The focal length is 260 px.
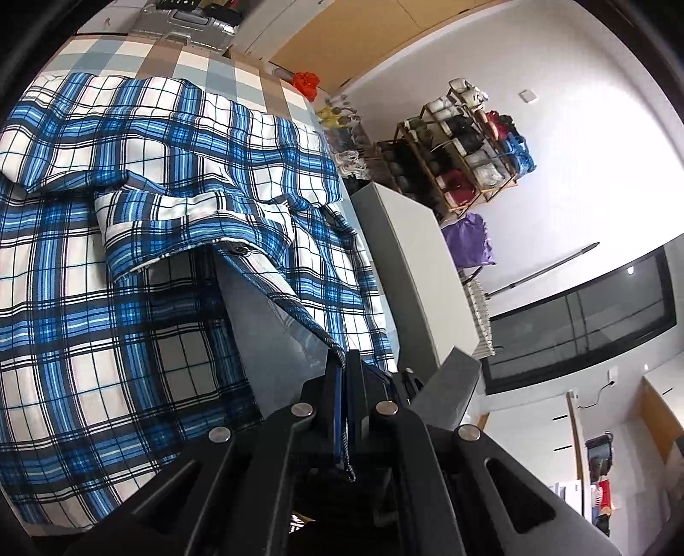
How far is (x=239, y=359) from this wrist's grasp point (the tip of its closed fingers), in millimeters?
158

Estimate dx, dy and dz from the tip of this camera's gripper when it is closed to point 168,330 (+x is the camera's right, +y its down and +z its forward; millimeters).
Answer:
(-157, -1, 69)

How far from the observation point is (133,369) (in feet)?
0.530

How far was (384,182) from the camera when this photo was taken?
1486 mm

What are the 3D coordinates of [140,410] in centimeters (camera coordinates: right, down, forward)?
(-16.5, 9.6, 15.3)

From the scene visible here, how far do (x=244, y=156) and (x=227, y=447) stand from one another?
37.2 centimetres

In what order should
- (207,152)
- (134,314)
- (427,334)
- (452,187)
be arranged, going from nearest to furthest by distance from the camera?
(134,314), (207,152), (427,334), (452,187)

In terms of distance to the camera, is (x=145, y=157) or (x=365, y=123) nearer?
(x=145, y=157)

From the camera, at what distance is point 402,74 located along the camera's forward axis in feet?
4.621

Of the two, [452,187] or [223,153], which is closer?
[223,153]

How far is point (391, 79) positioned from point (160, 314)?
212.8cm

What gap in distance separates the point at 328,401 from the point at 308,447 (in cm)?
2.0

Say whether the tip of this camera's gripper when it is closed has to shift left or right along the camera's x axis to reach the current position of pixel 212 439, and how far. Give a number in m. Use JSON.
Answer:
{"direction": "left", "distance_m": 0.039}

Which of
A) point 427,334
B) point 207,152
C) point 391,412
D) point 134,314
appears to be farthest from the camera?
point 427,334

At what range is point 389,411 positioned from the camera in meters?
0.076

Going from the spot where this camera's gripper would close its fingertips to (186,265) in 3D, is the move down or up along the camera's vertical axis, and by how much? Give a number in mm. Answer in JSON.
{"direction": "up", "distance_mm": 63}

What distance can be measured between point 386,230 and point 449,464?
528mm

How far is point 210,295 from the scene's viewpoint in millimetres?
245

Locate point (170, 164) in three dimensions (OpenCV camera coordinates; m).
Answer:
(-0.192, -0.143, 0.222)

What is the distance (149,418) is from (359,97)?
2.226 meters

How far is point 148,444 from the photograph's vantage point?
14.4 centimetres

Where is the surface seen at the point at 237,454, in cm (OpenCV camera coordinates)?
(-3.1, 4.8, 6.3)

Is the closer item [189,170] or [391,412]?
[391,412]

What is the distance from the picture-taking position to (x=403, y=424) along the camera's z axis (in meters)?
0.069

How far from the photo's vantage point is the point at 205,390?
0.208 metres

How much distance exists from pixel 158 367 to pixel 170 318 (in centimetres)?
4.8

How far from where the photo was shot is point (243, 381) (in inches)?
9.47
